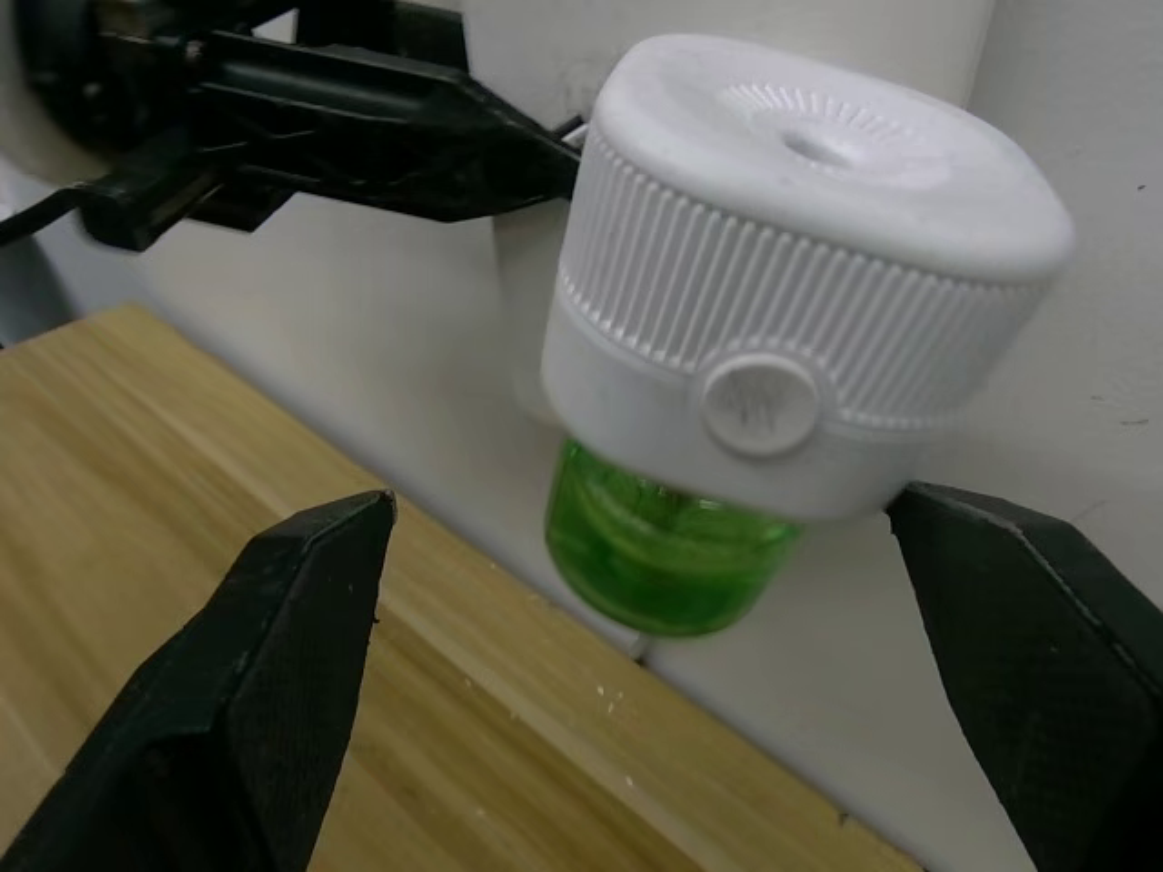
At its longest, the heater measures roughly 9 cm.
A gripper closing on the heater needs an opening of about 5 cm.
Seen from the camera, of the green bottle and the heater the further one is the green bottle.
